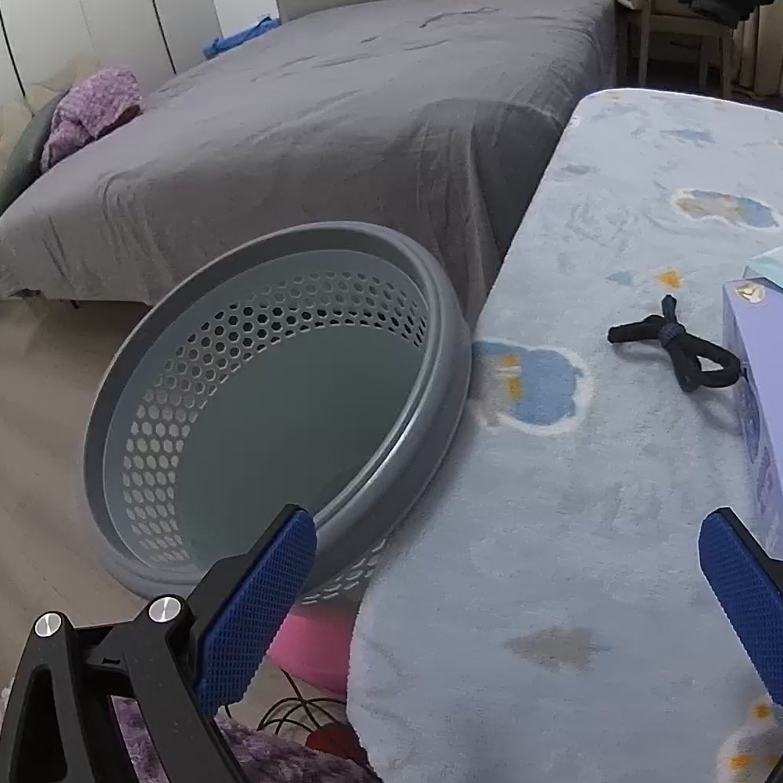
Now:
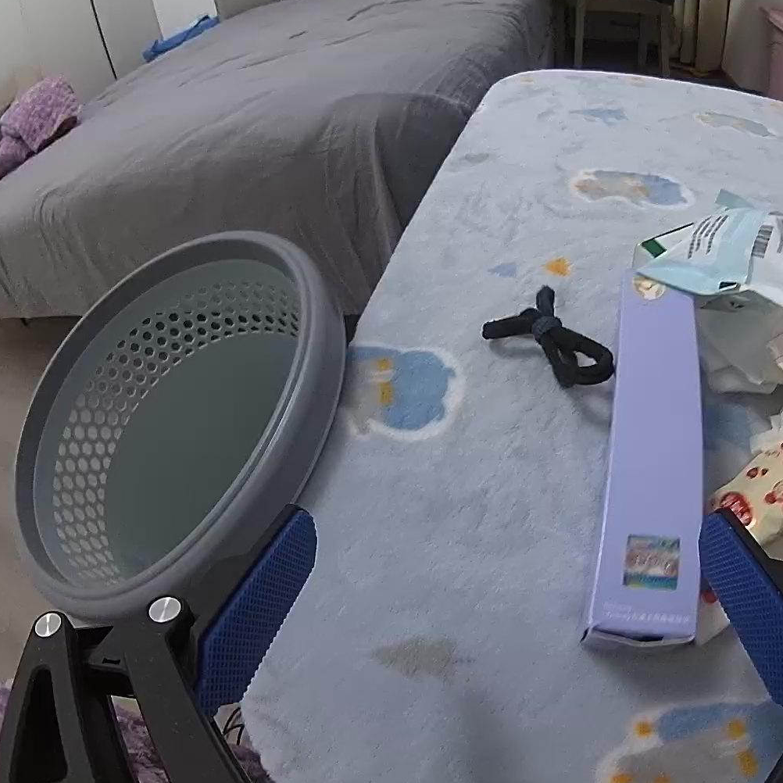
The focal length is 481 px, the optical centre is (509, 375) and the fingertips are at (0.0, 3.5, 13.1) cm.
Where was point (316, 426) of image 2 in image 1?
[448, 416]
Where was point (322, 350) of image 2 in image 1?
[453, 342]
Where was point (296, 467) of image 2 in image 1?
[429, 455]
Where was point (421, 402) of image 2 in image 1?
[551, 399]
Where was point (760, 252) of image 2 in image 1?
out of view
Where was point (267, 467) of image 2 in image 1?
[404, 454]
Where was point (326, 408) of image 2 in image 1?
[457, 399]
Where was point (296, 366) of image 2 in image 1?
[430, 356]
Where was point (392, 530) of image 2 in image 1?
[528, 522]
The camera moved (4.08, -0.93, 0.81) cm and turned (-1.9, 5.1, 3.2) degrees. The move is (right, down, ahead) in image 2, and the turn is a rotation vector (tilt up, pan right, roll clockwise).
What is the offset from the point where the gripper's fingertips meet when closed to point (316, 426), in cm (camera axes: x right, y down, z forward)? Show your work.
Match in image 1: (448, 416)
Lens distortion: too large to triangulate
Estimated depth: about 19.7 cm
Right of the camera: about -8.4 cm
Down from the camera: about 2.2 cm
Offset = (right, down, depth) - fingertips = (-8.4, 2.2, 19.7) - (0.0, 3.5, 13.1) = (-8.4, -1.3, 6.6) cm
If I closed now, would that point be between the fingertips? no
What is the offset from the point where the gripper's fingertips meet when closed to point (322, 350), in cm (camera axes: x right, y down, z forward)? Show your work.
Match in image 1: (453, 342)
Lens distortion: too large to triangulate
Estimated depth: about 21.5 cm
Right of the camera: about -8.8 cm
Down from the camera: about -1.2 cm
Offset = (right, down, depth) - fingertips = (-8.8, -1.2, 21.5) - (0.0, 3.5, 13.1) = (-8.8, -4.7, 8.4) cm
If I closed now, would that point be between the fingertips? no
